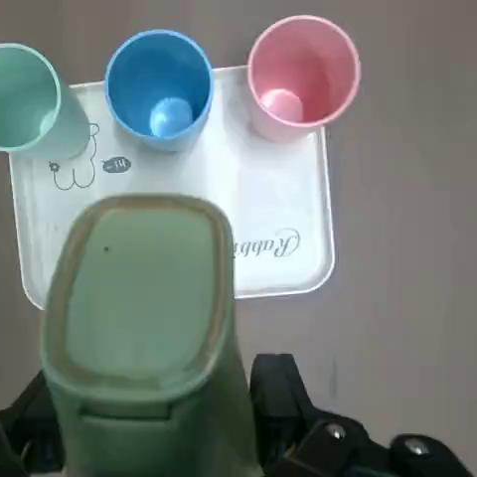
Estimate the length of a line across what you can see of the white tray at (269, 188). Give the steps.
Physical span ≈ 30.9 cm
Edge pixels: (13, 201), (327, 175)
Apparent span = sqrt((327 - 13)^2 + (201 - 175)^2) = 315 px
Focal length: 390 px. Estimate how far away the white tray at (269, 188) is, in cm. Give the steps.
Distance from the camera = focal length * physical span / apparent span = 390 * 30.9 / 315 = 38.3 cm
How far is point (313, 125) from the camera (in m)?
0.269
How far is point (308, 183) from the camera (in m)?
0.373
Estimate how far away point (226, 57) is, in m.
0.373
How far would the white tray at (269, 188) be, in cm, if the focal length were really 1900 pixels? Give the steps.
Distance from the camera = focal length * physical span / apparent span = 1900 * 30.9 / 315 = 186.4 cm
